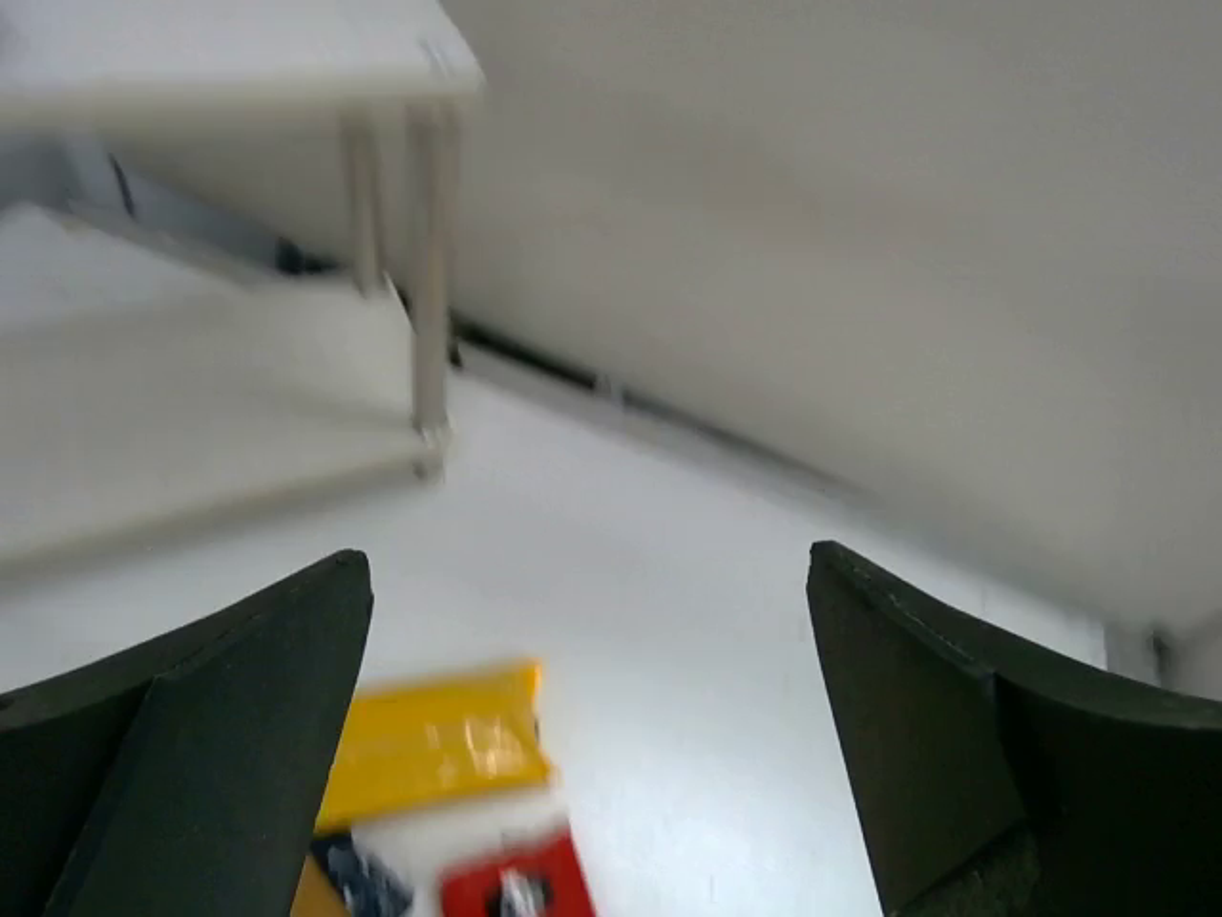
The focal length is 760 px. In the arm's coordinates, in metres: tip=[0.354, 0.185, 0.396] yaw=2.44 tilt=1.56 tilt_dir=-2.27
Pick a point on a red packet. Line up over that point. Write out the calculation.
Red packet: at (531, 879)
Where the gripper would land: (508, 893)
Gap right in the image ≈ 0.013 m
Gap up in the image ≈ 0.007 m
Image right, in the arm's axes = (cos(yaw), sin(yaw)) = (cos(2.44), sin(2.44)) = (-0.764, 0.645)
Image up, in the arm's axes = (-sin(yaw), cos(yaw)) = (-0.645, -0.764)
Move = gap right * image right + gap up * image up = 0.013 * (-0.764, 0.645) + 0.007 * (-0.645, -0.764) = (-0.014, 0.003) m
New position = tip + move = (0.354, 0.185) + (-0.014, 0.003) = (0.340, 0.188) m
Length of the move = sqrt((-0.014)^2 + 0.003^2) = 0.014 m
Lined up to begin with (within 0.02 m)? 0.014 < 0.02, so yes
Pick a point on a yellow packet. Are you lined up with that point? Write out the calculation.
Yellow packet: at (422, 744)
Where the gripper would land: (508, 893)
Gap right in the image ≈ -0.059 m
Gap up in the image ≈ 0.081 m
Image right, in the arm's axes = (cos(yaw), sin(yaw)) = (cos(2.44), sin(2.44)) = (-0.764, 0.645)
Image up, in the arm's axes = (-sin(yaw), cos(yaw)) = (-0.645, -0.764)
Move = gap right * image right + gap up * image up = -0.059 * (-0.764, 0.645) + 0.081 * (-0.645, -0.764) = (-0.007, -0.100) m
New position = tip + move = (0.354, 0.185) + (-0.007, -0.100) = (0.347, 0.085) m
Length of the move = sqrt((-0.007)^2 + (-0.100)^2) = 0.100 m
Lined up (within 0.02 m)? 0.100 >= 0.02, so no
